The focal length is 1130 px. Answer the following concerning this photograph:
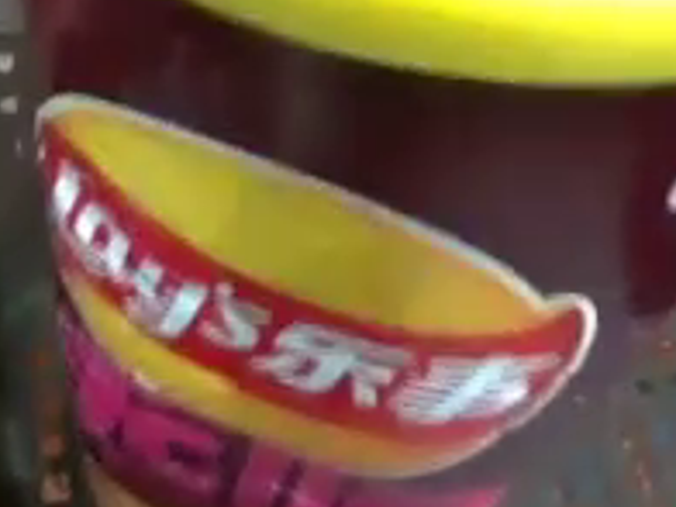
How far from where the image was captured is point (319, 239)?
3.27 inches

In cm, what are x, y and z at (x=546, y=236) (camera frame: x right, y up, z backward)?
(1.4, 0.1, -8.3)

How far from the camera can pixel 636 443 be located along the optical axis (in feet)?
0.987

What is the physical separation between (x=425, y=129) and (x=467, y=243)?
0.041 feet

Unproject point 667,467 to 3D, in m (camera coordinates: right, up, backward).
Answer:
(0.080, -0.053, -0.298)

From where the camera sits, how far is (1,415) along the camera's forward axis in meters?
0.262

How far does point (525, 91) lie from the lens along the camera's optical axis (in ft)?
0.226

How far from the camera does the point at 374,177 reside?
0.077 metres

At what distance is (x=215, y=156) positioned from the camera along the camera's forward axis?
80 millimetres

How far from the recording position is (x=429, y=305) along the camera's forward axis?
0.289 ft

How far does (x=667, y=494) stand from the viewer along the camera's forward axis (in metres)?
0.293

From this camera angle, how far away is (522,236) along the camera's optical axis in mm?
82

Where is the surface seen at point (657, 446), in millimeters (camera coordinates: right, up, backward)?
(79, -48, -301)
